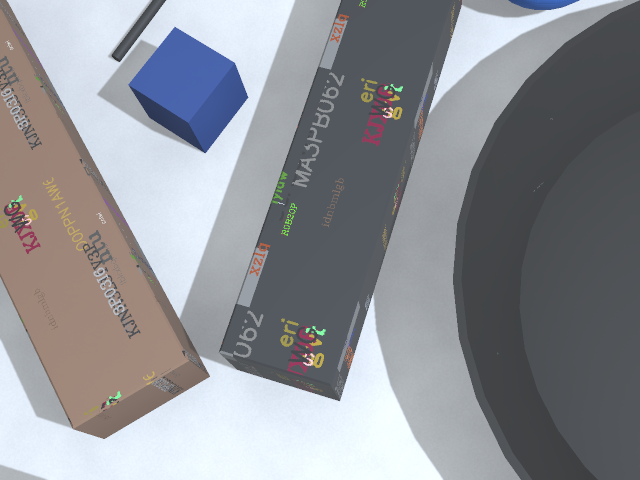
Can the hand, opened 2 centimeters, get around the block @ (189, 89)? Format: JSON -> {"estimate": false}
